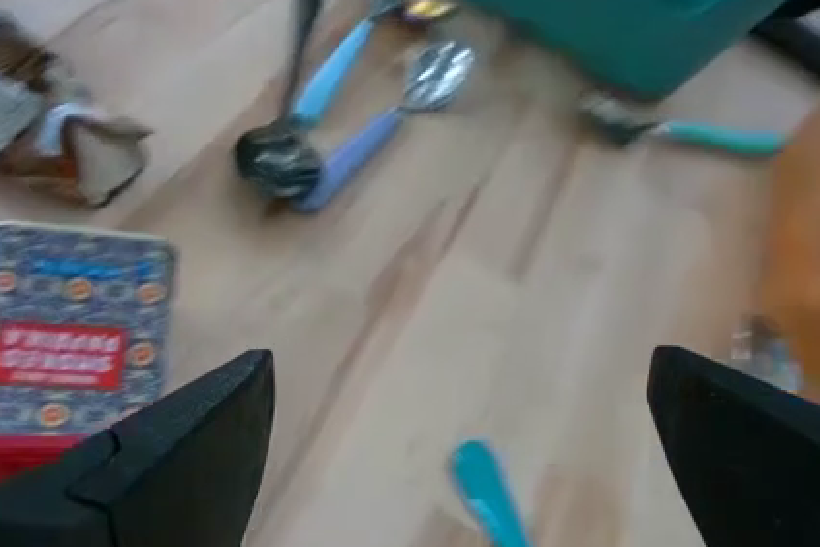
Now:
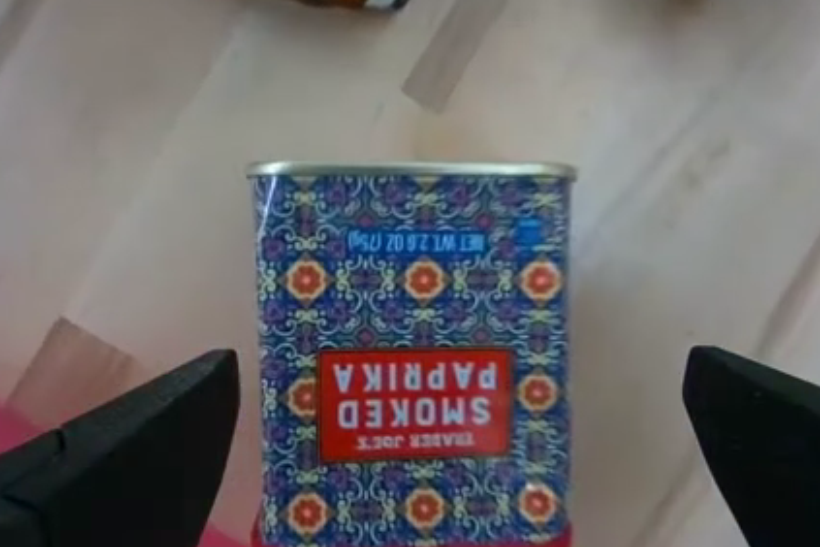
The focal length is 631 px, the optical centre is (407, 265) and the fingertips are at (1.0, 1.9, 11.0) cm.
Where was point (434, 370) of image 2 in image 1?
[77, 338]
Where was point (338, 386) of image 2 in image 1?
[9, 341]
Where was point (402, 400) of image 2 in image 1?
[51, 353]
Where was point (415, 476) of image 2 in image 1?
[51, 397]
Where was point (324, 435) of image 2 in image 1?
out of view
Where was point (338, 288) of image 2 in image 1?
[23, 287]
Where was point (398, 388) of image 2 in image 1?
[50, 346]
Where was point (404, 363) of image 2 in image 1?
[57, 332]
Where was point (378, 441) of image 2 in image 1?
[29, 375]
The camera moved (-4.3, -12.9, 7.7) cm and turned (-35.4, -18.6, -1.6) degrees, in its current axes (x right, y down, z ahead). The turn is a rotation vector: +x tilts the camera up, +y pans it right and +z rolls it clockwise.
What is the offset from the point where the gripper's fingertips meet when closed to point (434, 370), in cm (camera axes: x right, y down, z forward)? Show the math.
In image 1: (77, 338)
Lens distortion: small
Without the rotation = (77, 338) rotated by (35.4, 18.6, 1.6) degrees = (291, -77)
Parallax in y = -77 - 370 = -447 px
Pixels from centre = -77 - 265 = -342 px
Depth = (focal length · move down - pixels from centre · move ahead) / parallax = (631 · (-12.9) - (-342) · 7.7) / (-447) = (-8139.9 - (-2633.4)) / (-447) = -5506.5 / (-447) = 12.3 cm
Right of the camera = (x - centre x) · depth / focal length = (434 - 407) · 12.3 / 631 = 0.5 cm
Down from the camera = (y - centre y) · depth / focal length = (370 - 265) · 12.3 / 631 = 2.0 cm
From the fingertips = (right, down, depth) - fingertips = (0.5, 2.0, 12.3) - (1.0, 1.9, 11.0) = (-0.5, 0.1, 1.3) cm
Between the fingers? maybe
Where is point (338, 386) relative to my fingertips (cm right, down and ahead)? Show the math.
In image 1: (9, 341)
Lens distortion: small
Without the rotation = (9, 341) rotated by (35.4, 18.6, 1.6) degrees = (232, -71)
Parallax in y = -71 - 386 = -457 px
Pixels from centre = -71 - 265 = -336 px
Depth = (focal length · move down - pixels from centre · move ahead) / parallax = (631 · (-12.9) - (-336) · 7.7) / (-457) = (-8139.9 - (-2587.2)) / (-457) = -5552.7 / (-457) = 12.2 cm
Right of the camera = (x - centre x) · depth / focal length = (338 - 407) · 12.2 / 631 = -1.3 cm
Down from the camera = (y - centre y) · depth / focal length = (386 - 265) · 12.2 / 631 = 2.3 cm
From the fingertips = (right, down, depth) - fingertips = (-1.3, 2.3, 12.2) - (1.0, 1.9, 11.0) = (-2.3, 0.4, 1.2) cm
Between the fingers? maybe
